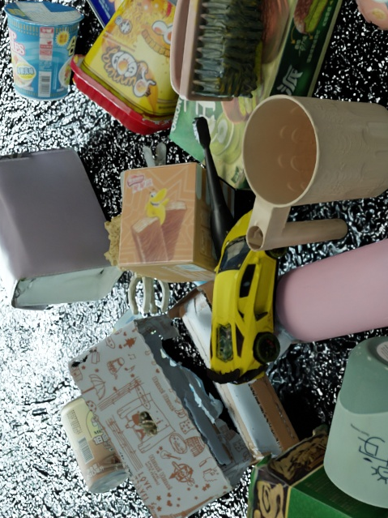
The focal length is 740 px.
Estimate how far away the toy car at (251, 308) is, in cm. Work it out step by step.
Edges: (250, 211), (242, 382)
Actual size ≈ 14.5 cm
Apparent size = √((250 − 242)² + (382 − 211)²) = 171 px
Distance from the camera = focal length × actual size ÷ apparent size = 740 × 14.5 ÷ 171 = 62.7 cm
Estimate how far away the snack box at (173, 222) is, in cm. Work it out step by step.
Edges: (169, 164), (169, 282)
Actual size ≈ 11.4 cm
Apparent size = 282 − 164 = 118 px
Distance from the camera = focal length × actual size ÷ apparent size = 740 × 11.4 ÷ 118 = 71.5 cm
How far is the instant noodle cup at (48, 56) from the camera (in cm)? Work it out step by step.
Edges: (43, 1), (43, 100)
Actual size ≈ 13.0 cm
Apparent size = 100 − 1 = 99 px
Distance from the camera = focal length × actual size ÷ apparent size = 740 × 13.0 ÷ 99 = 97.2 cm
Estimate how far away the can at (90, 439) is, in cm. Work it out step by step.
Edges: (65, 404), (112, 489)
Actual size ≈ 12.6 cm
Apparent size = √((112 − 65)² + (489 − 404)²) = 97 px
Distance from the camera = focal length × actual size ÷ apparent size = 740 × 12.6 ÷ 97 = 96.1 cm
